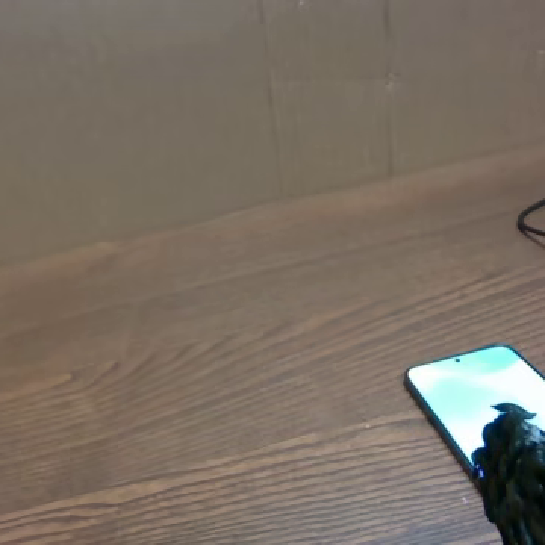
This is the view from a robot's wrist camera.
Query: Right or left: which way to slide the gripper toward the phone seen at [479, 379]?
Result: right
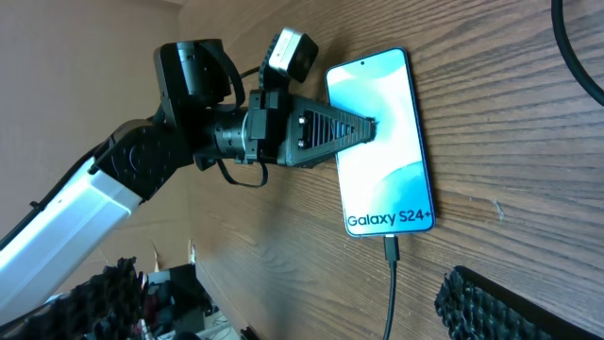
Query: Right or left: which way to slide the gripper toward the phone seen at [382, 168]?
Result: right
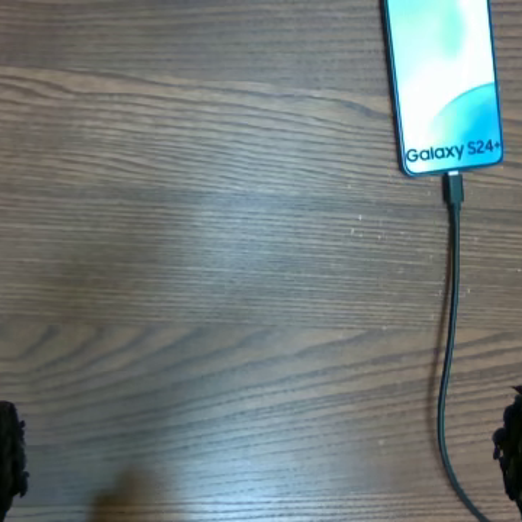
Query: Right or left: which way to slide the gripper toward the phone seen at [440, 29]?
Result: right
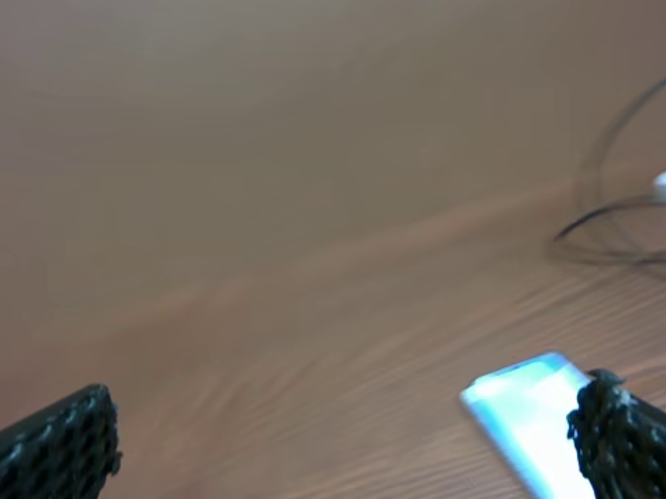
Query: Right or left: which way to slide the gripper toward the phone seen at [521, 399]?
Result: right
